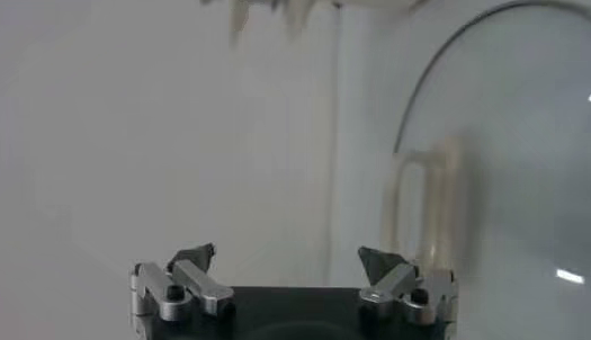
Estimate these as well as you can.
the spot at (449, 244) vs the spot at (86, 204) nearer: the spot at (449, 244)
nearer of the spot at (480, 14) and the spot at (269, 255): the spot at (480, 14)
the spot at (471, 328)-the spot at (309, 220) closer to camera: the spot at (471, 328)
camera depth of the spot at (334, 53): 67.5 cm
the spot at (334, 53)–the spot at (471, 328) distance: 50.5 cm
